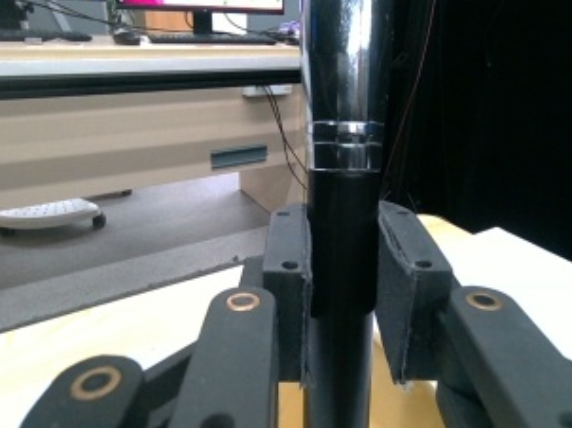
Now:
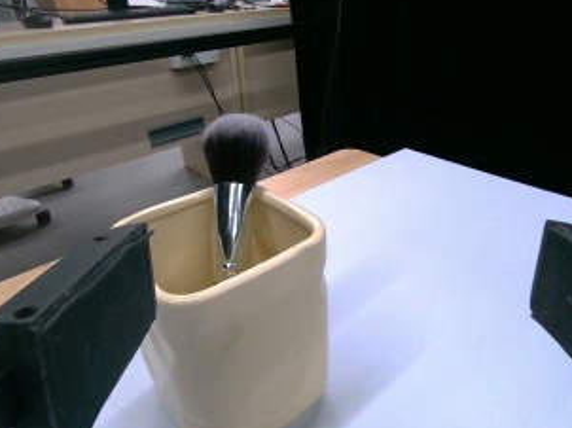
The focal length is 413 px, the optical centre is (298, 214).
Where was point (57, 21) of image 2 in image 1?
[145, 40]
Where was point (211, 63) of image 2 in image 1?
[283, 94]
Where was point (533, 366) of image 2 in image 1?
out of view
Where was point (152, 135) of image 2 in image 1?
[214, 158]
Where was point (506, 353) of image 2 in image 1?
out of view
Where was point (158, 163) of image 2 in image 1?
[214, 183]
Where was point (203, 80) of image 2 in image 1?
[273, 110]
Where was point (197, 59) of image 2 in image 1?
[271, 90]
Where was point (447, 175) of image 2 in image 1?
[552, 271]
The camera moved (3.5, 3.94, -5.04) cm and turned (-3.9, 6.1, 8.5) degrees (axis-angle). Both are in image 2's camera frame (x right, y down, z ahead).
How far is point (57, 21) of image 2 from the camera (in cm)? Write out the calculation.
Same point in image 1: (145, 40)
Lens distortion: small
With the camera's turn undone = (145, 40) rotated by (3.9, -6.1, -8.5) degrees = (58, 26)
Parallax in y = 26 - 21 = 5 px, too small to triangulate
Estimated depth ≈ 127.4 cm
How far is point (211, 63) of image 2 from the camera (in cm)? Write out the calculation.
Same point in image 1: (283, 94)
Lens distortion: small
With the camera's turn undone = (283, 94) rotated by (3.9, -6.1, -8.5) degrees = (218, 68)
Parallax in x = 218 - 211 = 7 px, too small to triangulate
Estimated depth ≈ 142.0 cm
